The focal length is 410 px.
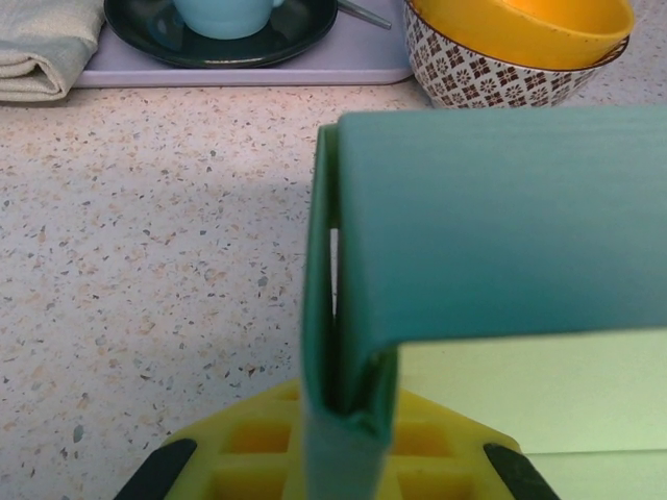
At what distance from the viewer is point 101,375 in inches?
5.93

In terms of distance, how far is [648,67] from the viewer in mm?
298

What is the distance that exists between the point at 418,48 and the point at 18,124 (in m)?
0.219

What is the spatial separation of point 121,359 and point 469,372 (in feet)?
0.425

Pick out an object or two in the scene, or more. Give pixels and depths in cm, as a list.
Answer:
- tray (261, 74): 23.9 cm

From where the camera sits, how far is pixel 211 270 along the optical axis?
0.586ft

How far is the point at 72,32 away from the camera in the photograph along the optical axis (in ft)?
0.791

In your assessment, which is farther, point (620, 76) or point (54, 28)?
point (620, 76)

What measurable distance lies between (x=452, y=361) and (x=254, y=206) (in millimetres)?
138

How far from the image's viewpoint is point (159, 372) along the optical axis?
0.153 m

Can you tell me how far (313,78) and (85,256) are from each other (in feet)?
0.527

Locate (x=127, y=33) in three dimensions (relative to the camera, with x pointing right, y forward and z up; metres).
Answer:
(-0.122, 0.238, 0.128)

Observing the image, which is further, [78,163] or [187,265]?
[78,163]

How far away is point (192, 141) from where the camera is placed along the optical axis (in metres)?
0.222

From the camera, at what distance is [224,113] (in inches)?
9.31

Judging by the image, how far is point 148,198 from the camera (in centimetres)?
19.8

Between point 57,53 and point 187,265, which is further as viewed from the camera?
point 57,53

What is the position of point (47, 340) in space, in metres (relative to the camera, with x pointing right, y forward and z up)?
(-0.111, 0.156, -0.035)
